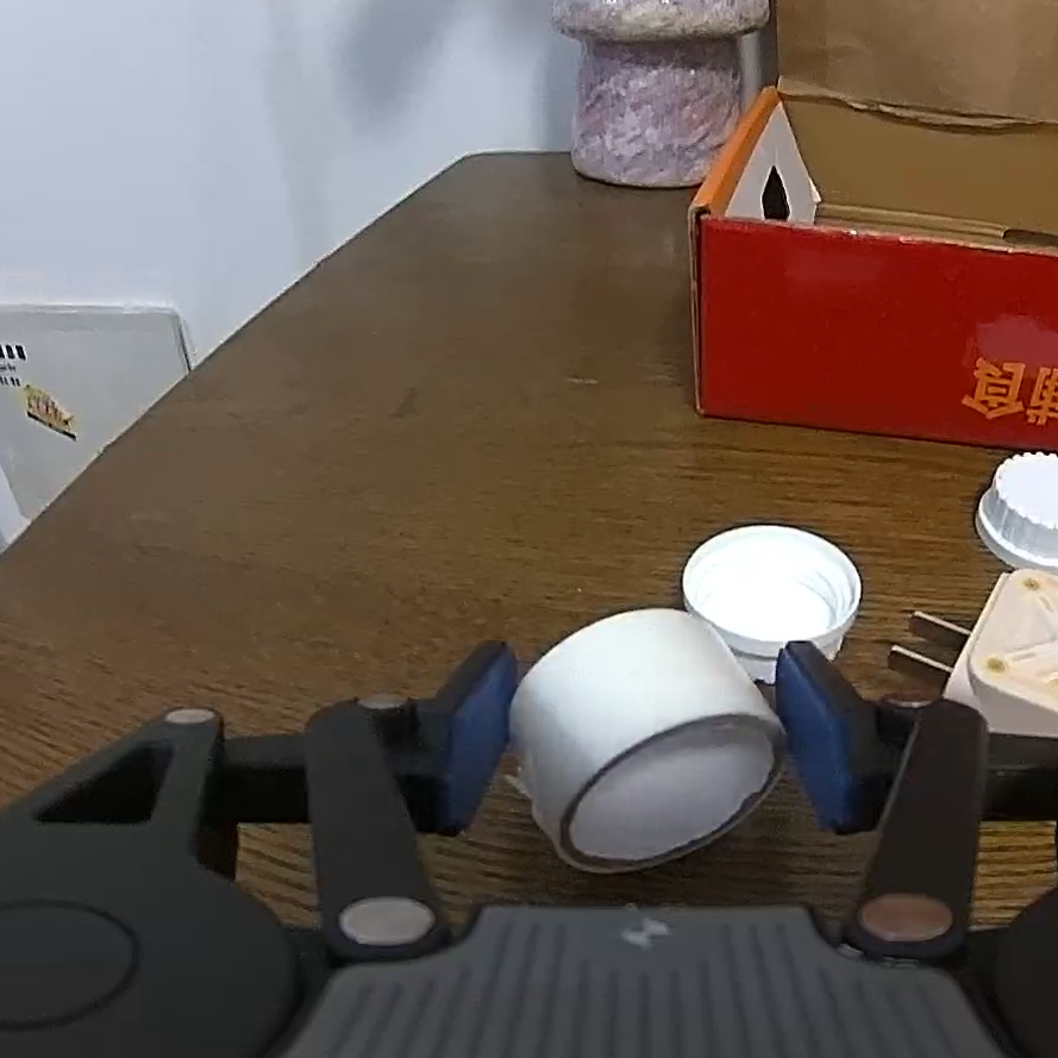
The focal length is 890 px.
<question>In comparison to the white lid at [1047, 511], how is the tape roll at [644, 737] placed relative to the camera: closer or farther?</question>
<answer>closer</answer>
<question>For grasp planning: is the width of the tape roll less than 8 centimeters?</question>
<answer>Yes</answer>
<question>camera fixed. does the white lid move left or right to get centred horizontally?</question>
<answer>left</answer>
<question>Which direction, right or left, would a robot push the tape roll to get it to the white lid?</question>
<answer>right</answer>
<question>In this photo, which way must the white lid travel vertically to reach the red cardboard box at [1014, 285]: up or down?</question>
<answer>up</answer>
<question>The tape roll is the goal; which way does the red cardboard box at [1014, 285] move relative to the camera: farther or closer?</question>
<answer>closer</answer>
